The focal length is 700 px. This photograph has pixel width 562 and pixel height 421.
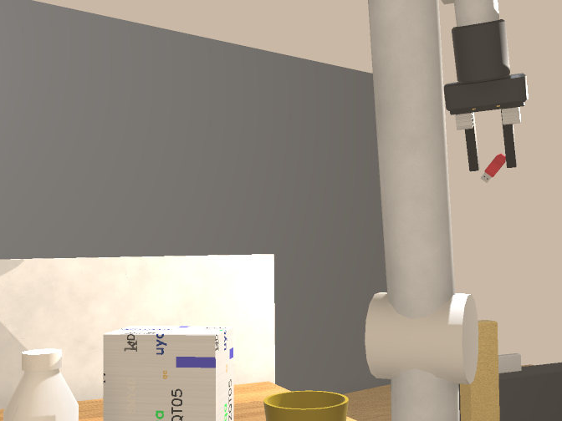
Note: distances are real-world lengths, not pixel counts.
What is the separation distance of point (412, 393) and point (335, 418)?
0.229ft

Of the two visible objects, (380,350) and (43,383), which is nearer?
(43,383)

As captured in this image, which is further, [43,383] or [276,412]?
[276,412]

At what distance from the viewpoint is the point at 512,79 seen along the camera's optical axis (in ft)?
3.14

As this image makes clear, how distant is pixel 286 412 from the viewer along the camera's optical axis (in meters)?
0.60

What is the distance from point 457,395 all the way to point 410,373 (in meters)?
0.05

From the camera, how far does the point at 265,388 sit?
1123 mm

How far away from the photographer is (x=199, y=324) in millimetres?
1142

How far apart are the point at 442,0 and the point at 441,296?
20.70 inches

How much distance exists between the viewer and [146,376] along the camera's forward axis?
583 millimetres

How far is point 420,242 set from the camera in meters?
0.58

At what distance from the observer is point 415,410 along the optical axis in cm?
58.7

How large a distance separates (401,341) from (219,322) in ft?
2.00

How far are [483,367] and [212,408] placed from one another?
1.65 m

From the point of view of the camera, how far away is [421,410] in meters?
0.58

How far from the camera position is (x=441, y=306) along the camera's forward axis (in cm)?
58.5

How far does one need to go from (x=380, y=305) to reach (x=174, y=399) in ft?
0.63

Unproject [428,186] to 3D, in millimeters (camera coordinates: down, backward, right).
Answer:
(-20, -575, 122)

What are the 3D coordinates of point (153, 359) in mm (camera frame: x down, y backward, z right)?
(123, -582, -105)

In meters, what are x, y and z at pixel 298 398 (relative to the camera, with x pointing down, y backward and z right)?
(0.178, -0.663, 0.017)
